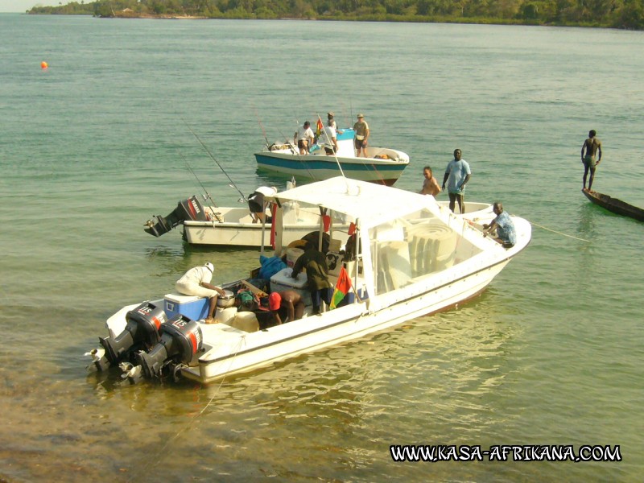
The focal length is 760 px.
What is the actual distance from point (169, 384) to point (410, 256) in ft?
14.0

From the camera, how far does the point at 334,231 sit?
40.1ft

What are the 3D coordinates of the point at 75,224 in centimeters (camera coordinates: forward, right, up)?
(1830, -592, 40)

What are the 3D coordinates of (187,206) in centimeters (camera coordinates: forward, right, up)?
(1650, -290, 76)

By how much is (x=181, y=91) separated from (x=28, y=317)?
109 ft

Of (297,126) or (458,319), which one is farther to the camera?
(297,126)

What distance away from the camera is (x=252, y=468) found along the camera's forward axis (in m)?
8.42

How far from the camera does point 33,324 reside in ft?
40.1

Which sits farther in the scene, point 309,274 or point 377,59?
point 377,59

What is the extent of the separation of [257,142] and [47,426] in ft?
69.9

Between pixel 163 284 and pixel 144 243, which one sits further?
pixel 144 243

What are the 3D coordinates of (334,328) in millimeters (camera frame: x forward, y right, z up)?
(10945, 179, -1242)

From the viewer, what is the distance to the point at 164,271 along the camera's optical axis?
15414 millimetres

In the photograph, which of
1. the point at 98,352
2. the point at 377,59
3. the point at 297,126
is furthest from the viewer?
the point at 377,59

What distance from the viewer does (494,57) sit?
6669 cm

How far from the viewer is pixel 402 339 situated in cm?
1192

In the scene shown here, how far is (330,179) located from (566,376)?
4.79 metres

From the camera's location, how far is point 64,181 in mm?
22891

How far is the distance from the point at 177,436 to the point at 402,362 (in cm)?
368

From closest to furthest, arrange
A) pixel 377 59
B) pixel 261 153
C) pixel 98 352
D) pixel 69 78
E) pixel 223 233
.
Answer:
1. pixel 98 352
2. pixel 223 233
3. pixel 261 153
4. pixel 69 78
5. pixel 377 59

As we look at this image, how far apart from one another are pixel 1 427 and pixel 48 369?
67.1 inches

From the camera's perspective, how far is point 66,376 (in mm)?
10391

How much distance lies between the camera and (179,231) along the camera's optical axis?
18.2 meters
